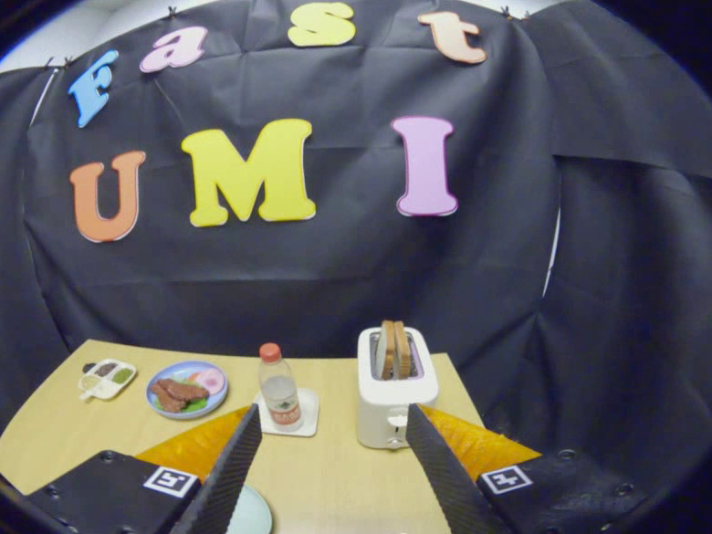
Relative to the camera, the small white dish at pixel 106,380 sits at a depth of 474 mm.
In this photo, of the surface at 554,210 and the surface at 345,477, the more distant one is the surface at 554,210.
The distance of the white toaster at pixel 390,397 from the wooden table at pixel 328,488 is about 212 mm.
